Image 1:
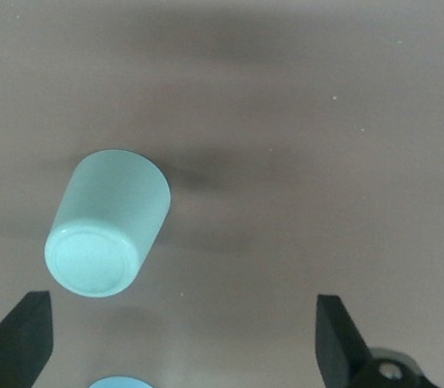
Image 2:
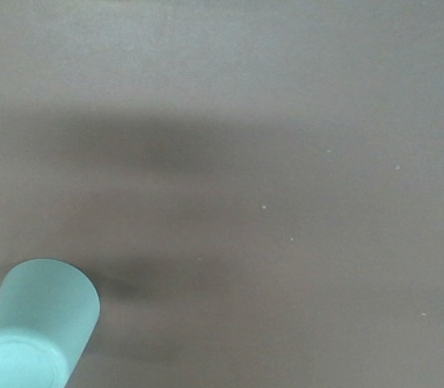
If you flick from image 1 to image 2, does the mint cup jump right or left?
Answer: Left.
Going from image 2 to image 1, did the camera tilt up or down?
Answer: Down.
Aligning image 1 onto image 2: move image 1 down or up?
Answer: Down.
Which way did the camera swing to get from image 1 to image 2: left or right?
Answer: Right.
